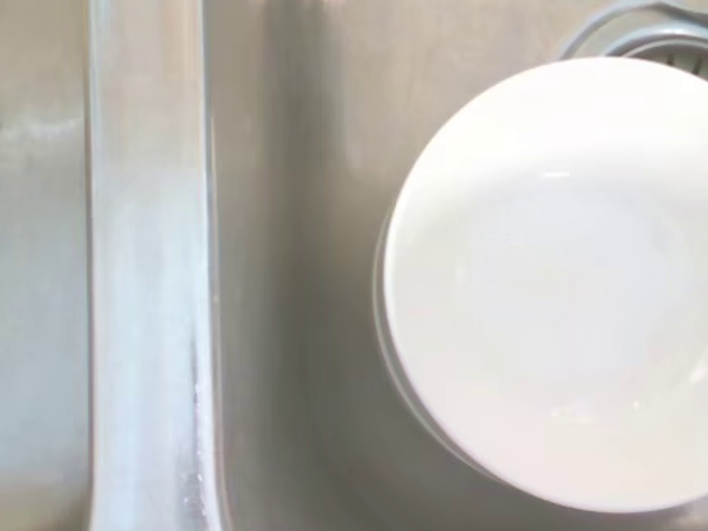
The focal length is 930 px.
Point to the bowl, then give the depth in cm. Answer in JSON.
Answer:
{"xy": [612, 280], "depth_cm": 32.2}

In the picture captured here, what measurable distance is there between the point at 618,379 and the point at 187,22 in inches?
7.50

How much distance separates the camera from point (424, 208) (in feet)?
1.01

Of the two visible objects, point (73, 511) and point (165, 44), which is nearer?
point (165, 44)

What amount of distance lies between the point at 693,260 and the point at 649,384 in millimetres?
45

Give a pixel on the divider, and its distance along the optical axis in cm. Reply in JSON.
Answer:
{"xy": [146, 256], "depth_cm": 21.2}

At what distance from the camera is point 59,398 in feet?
1.30

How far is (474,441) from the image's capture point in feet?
1.00

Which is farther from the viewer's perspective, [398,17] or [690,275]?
[398,17]

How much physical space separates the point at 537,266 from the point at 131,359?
0.525 ft

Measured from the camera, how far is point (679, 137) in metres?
0.31

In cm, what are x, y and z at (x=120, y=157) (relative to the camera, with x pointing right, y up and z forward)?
(-5.3, 2.5, 21.3)

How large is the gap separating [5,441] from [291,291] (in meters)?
0.14

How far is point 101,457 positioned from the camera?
20.7cm

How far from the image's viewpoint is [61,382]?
39.7cm

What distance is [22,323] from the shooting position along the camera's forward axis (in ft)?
1.30

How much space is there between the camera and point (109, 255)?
0.695 ft

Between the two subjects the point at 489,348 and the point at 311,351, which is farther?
the point at 311,351

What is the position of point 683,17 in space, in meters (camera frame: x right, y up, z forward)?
(0.143, 0.107, 0.404)
